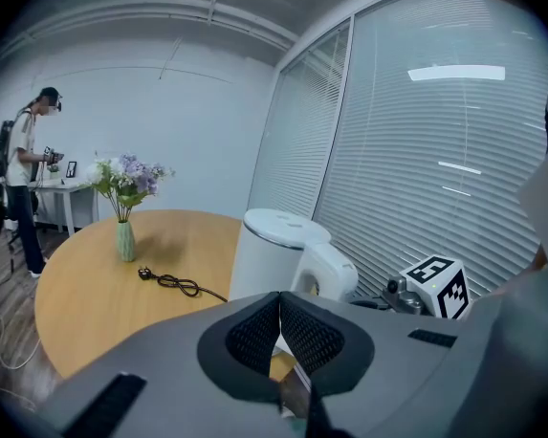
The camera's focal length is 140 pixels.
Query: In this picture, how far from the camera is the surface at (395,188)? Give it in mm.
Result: 411 millimetres
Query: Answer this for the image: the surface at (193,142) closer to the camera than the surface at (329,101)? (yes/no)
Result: no
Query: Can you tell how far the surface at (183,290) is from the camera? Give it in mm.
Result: 313 millimetres
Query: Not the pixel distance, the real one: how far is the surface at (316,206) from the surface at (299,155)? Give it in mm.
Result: 413 millimetres
